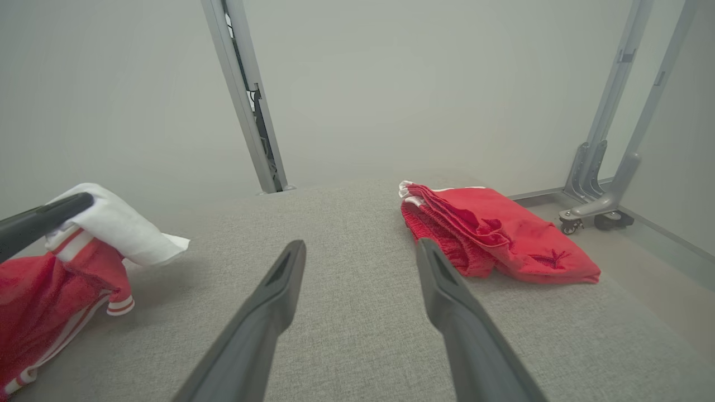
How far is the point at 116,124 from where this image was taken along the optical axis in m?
0.60

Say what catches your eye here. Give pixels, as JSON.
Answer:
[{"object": "garment", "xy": [33, 291]}]

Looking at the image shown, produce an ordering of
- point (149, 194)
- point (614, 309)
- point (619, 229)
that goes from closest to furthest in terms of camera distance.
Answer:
point (614, 309), point (149, 194), point (619, 229)

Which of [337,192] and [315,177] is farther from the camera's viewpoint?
[315,177]

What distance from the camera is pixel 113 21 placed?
505 mm

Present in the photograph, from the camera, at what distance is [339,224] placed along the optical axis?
0.35 m

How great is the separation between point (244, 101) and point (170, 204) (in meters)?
0.34

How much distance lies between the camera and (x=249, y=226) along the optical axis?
36.7 cm

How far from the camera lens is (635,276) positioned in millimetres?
678

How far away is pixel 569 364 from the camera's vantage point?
191 millimetres

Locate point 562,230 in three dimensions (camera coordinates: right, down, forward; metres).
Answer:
(0.633, 0.021, 0.843)

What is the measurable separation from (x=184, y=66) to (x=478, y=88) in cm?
69.9

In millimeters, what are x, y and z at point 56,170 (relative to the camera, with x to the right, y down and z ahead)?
(-704, -126, 618)

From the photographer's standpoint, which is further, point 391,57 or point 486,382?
point 391,57

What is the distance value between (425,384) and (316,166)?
0.65 metres

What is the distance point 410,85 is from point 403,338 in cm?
64.5

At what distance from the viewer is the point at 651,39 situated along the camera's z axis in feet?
2.19

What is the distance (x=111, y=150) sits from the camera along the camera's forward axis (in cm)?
62.3
